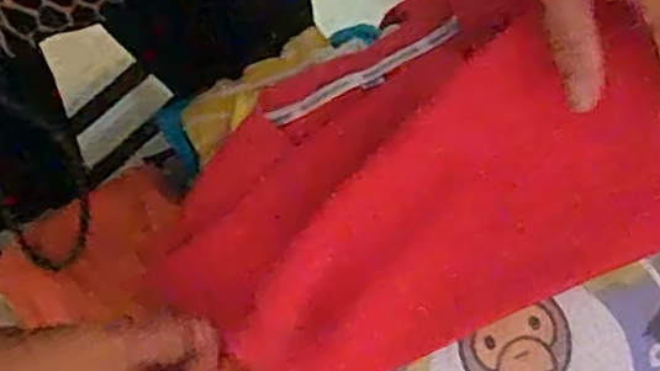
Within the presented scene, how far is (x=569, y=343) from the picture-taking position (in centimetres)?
39.6

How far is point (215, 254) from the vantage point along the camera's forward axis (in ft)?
1.657

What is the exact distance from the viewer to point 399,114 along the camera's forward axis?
43.4 cm

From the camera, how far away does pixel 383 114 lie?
44.0 centimetres

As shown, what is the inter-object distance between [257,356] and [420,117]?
18.2 cm

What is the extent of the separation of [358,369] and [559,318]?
126 millimetres

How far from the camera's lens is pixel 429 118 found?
1.390 ft

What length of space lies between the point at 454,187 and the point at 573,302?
89 millimetres

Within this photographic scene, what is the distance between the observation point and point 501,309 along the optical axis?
425mm

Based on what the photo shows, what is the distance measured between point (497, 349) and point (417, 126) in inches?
5.15

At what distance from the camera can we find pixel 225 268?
50.1 cm

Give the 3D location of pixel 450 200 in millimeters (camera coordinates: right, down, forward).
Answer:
(67, 8, 428)

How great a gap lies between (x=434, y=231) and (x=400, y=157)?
0.045 metres

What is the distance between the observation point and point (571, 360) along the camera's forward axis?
394 mm

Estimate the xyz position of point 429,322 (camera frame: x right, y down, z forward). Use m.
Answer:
(0.057, 0.078, 0.441)

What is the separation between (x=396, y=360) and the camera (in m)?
0.450

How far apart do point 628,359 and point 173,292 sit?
0.287 meters

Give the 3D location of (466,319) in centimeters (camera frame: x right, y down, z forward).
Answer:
(7.7, 7.6, 43.3)
